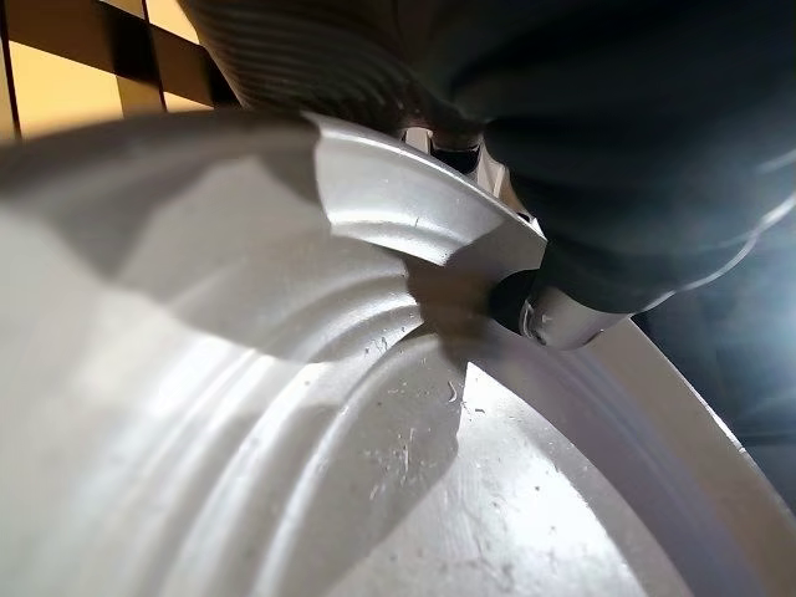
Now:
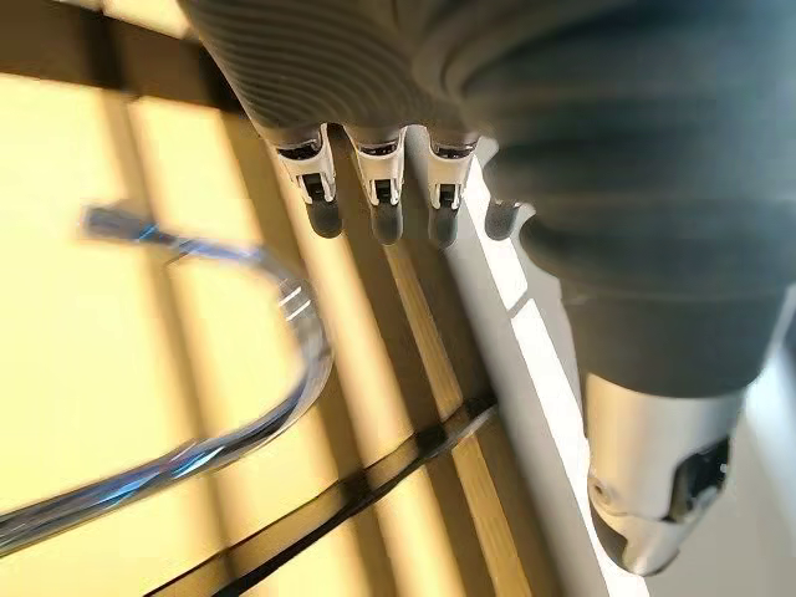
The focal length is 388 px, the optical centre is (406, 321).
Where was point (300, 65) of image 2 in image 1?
on the gripper
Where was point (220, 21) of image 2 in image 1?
on the gripper
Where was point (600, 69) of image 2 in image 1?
on the gripper
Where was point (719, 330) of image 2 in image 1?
on the gripper
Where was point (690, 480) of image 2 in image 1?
on the gripper
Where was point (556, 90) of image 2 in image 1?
on the gripper
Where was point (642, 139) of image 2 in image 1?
on the gripper
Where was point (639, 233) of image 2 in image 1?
on the gripper
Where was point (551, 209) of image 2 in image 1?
on the gripper
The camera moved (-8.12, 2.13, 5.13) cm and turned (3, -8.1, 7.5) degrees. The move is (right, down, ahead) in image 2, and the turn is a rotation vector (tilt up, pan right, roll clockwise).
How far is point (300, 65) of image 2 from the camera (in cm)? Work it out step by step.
Same point in image 1: it moves with the camera, so can't triangulate
Estimated depth ≈ 7.9 cm
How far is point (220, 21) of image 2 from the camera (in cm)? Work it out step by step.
Same point in image 1: it moves with the camera, so can't triangulate
Estimated depth ≈ 7.3 cm
